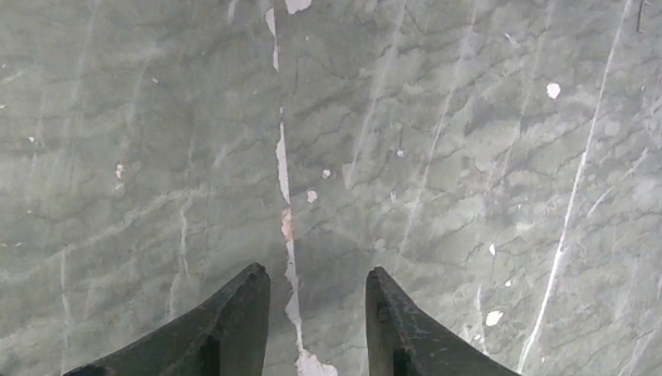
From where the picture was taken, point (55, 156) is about 14 cm away.
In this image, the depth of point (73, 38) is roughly 14 cm.
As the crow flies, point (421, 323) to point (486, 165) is 12 cm.
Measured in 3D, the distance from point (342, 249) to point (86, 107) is 9 cm.
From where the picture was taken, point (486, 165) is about 21 cm away.
